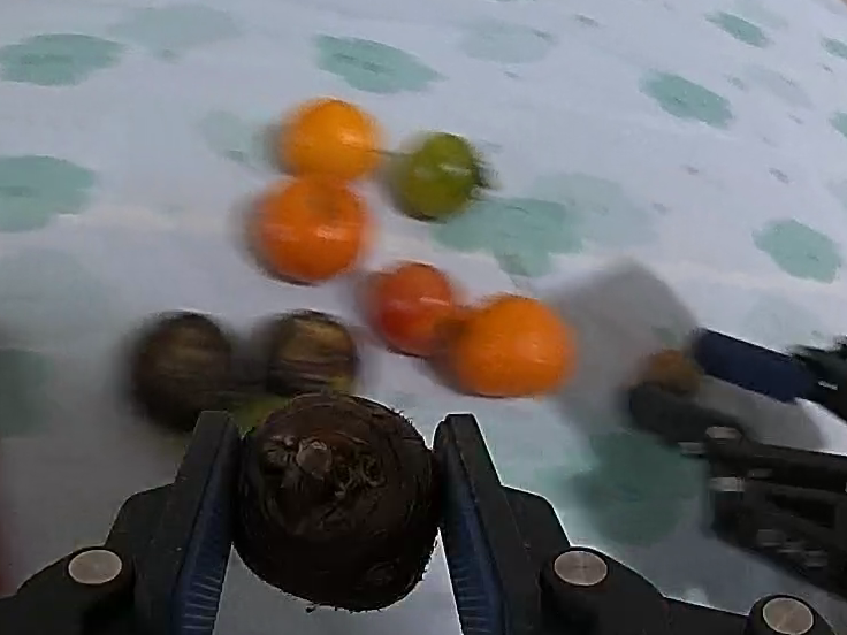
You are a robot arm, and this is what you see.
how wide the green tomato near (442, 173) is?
Best guess: 3.8 cm.
